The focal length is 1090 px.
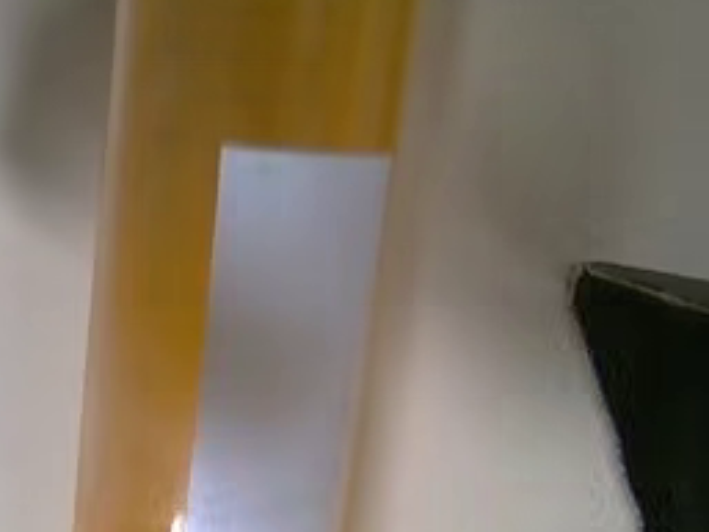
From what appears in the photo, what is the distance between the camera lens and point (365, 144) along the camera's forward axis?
10.2 centimetres

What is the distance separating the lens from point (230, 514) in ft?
0.344

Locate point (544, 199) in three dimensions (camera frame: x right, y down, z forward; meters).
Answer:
(0.019, -0.007, 0.118)

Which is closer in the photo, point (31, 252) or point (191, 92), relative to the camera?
point (191, 92)

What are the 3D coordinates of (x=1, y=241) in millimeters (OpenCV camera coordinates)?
(-41, -3, 124)

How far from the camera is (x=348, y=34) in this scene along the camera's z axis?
0.098 meters

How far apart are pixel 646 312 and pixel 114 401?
0.049 metres

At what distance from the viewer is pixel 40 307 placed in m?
0.124

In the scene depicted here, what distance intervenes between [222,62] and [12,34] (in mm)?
38

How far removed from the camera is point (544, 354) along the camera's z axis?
121 mm

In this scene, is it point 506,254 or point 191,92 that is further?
point 506,254

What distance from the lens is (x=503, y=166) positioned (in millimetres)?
118

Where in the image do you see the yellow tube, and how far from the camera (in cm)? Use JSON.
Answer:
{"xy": [255, 288], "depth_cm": 10.0}

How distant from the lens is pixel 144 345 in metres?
0.104

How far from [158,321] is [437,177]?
0.035 metres

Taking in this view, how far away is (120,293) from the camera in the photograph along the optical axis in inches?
4.15
